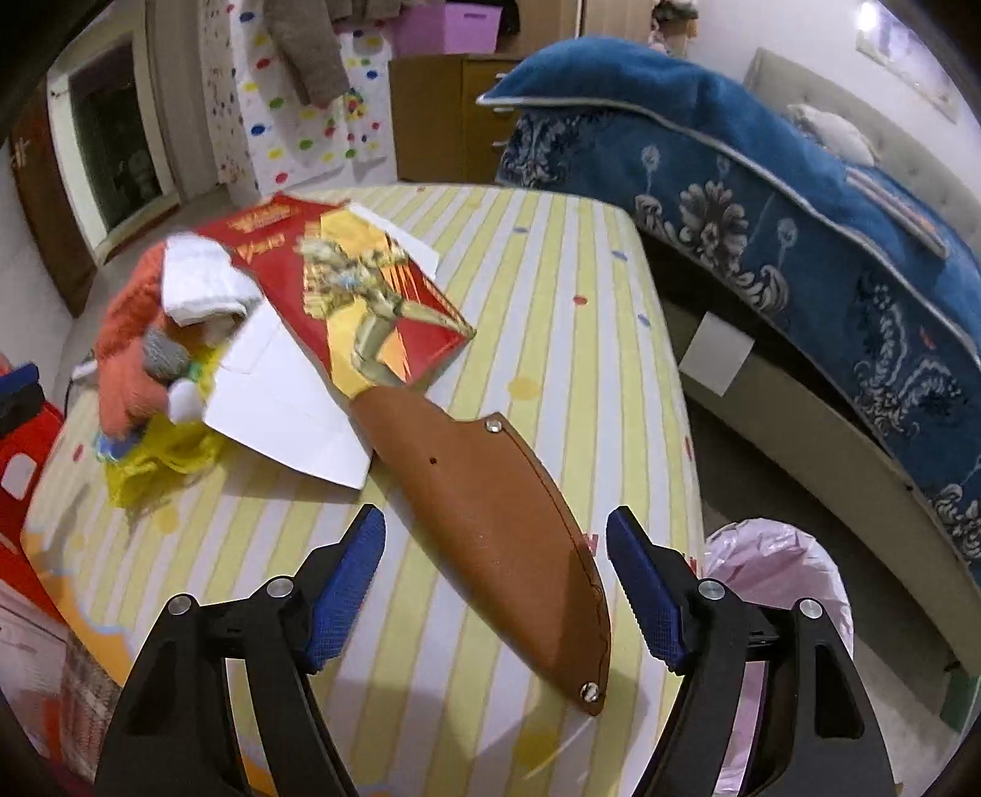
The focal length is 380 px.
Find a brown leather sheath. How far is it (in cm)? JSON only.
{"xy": [503, 528], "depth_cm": 12.9}
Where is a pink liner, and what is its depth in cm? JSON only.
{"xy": [779, 577], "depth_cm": 30.5}
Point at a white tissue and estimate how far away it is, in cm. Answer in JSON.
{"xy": [203, 286], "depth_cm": 12.5}
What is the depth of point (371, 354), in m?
0.153
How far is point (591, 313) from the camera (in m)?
0.219
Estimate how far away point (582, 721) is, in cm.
9.7
